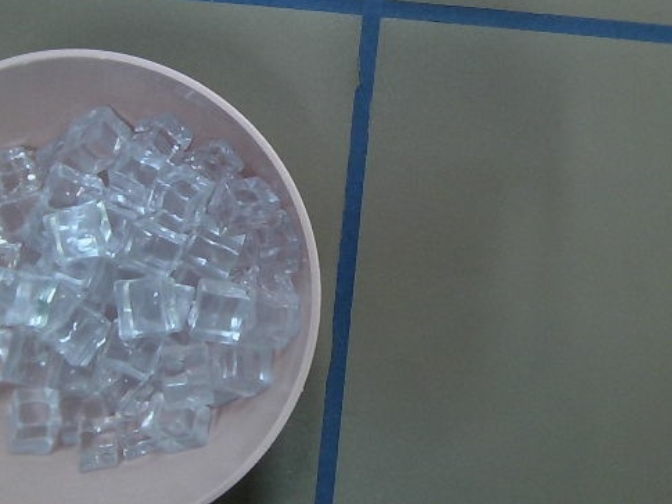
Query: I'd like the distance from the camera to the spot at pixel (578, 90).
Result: roughly 34.9 cm
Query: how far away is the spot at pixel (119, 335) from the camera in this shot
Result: roughly 30.1 cm
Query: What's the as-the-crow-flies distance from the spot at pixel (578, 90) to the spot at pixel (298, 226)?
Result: roughly 18.4 cm
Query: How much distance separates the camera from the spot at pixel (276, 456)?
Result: roughly 35.8 cm
